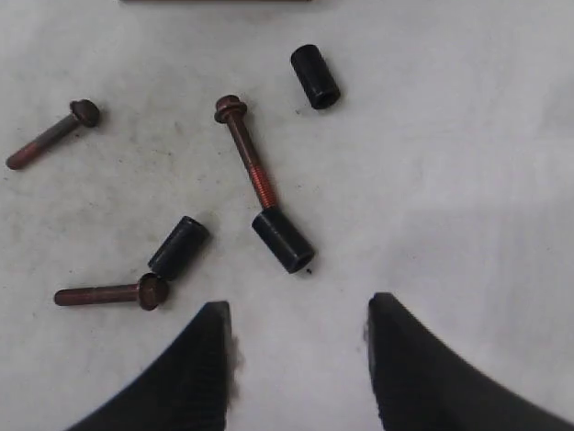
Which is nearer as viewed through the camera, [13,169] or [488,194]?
[488,194]

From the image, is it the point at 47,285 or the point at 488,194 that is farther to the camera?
the point at 47,285

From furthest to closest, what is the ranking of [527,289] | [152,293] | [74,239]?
[74,239]
[152,293]
[527,289]

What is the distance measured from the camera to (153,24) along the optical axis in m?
0.31

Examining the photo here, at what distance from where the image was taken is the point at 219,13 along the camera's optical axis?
0.30m

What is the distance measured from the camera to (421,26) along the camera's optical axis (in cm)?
25.4

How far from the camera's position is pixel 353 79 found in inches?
10.19

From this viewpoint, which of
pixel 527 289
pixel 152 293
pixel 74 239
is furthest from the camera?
pixel 74 239

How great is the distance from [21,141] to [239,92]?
16.7 centimetres

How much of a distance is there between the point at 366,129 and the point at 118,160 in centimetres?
16.1

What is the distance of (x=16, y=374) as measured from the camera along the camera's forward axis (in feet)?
0.93

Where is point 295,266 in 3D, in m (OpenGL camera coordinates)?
(0.004, -0.027, -0.235)

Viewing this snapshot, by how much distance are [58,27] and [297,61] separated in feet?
0.67

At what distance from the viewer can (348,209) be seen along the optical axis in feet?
0.80

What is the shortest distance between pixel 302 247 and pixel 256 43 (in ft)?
0.46

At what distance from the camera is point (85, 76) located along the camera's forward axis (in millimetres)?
321

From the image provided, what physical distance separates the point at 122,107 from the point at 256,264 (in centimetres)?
14.7

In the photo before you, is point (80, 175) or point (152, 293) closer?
point (152, 293)

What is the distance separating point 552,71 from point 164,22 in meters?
0.24

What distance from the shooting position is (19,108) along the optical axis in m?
0.33

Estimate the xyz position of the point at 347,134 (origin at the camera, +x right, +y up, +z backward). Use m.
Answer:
(0.034, 0.046, -0.253)

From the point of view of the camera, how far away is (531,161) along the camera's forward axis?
0.725ft

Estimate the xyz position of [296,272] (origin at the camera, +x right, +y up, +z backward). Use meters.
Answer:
(0.005, -0.031, -0.244)
